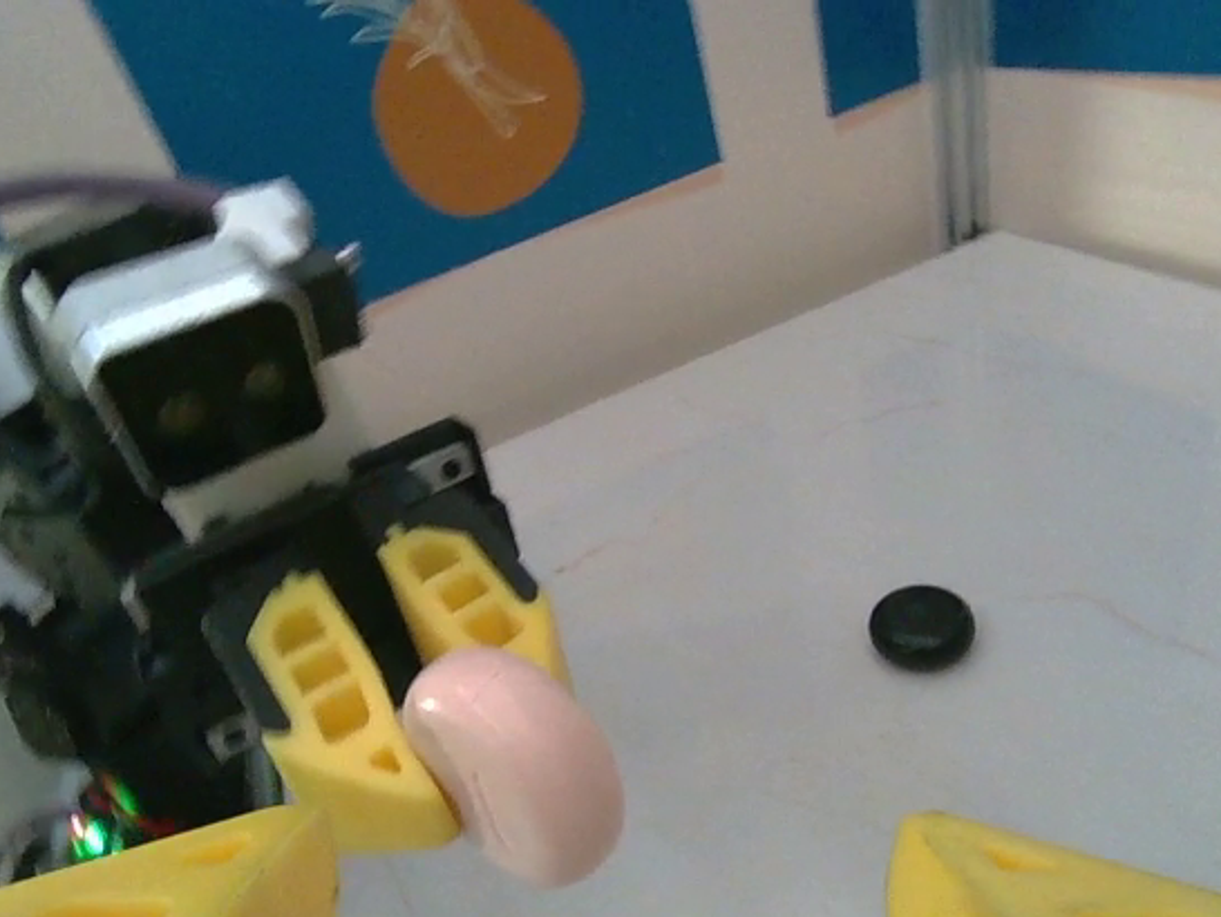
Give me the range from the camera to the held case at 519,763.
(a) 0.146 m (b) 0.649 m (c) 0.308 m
(a) 0.146 m
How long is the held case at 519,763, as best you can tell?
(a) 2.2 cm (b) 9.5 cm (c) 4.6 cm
(c) 4.6 cm
